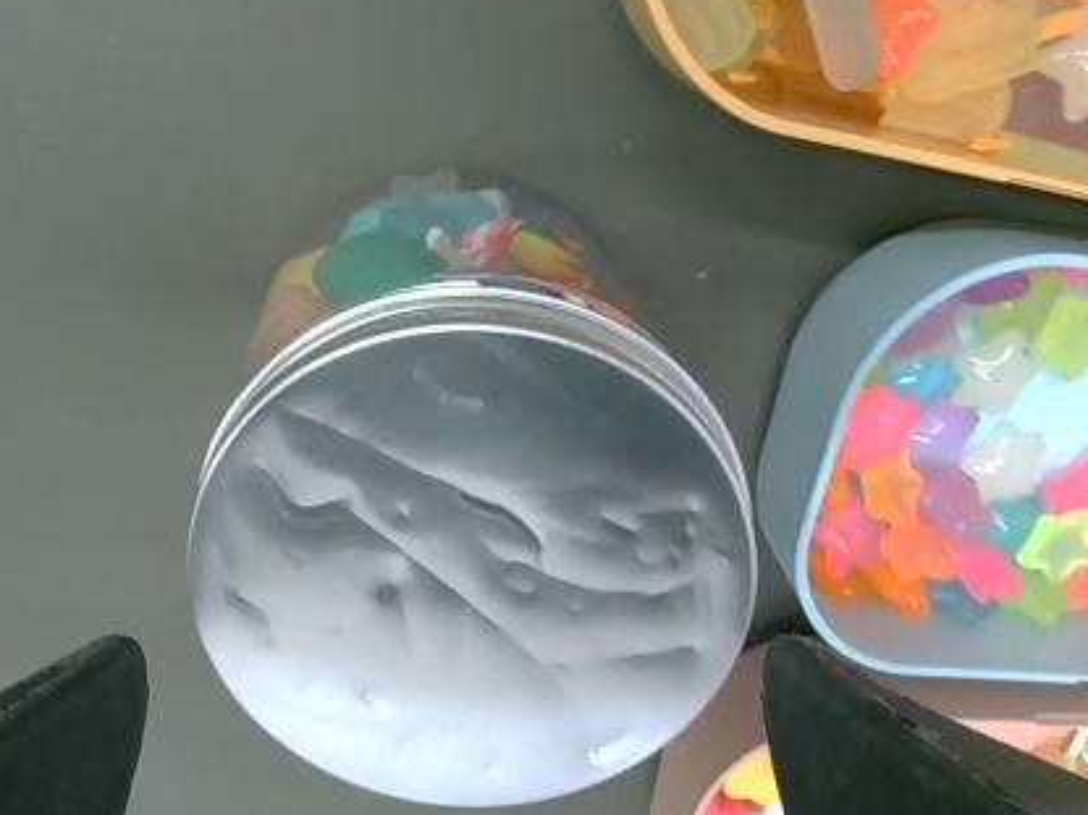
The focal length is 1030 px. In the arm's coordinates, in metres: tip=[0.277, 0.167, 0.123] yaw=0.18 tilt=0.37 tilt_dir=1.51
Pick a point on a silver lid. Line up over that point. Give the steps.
Silver lid: pixel (470, 535)
Going straight down, the gripper lands at: (451, 639)
Error right in the image: about 0.002 m
Error up in the image: about 0.018 m
Image right, in the arm's axes = (cos(yaw), sin(yaw)) = (cos(0.18), sin(0.18)) = (0.984, 0.179)
Image up, in the arm's axes = (-sin(yaw), cos(yaw)) = (-0.179, 0.984)
Move = error right * image right + error up * image up = 0.002 * (0.984, 0.179) + 0.018 * (-0.179, 0.984) = (-0.001, 0.018) m
New position = tip + move = (0.277, 0.167) + (-0.001, 0.018) = (0.276, 0.185) m
Distance to move = sqrt((-0.001)^2 + 0.018^2) = 0.018 m
Already lined up (within 0.02 m)? 0.018 < 0.02, so yes
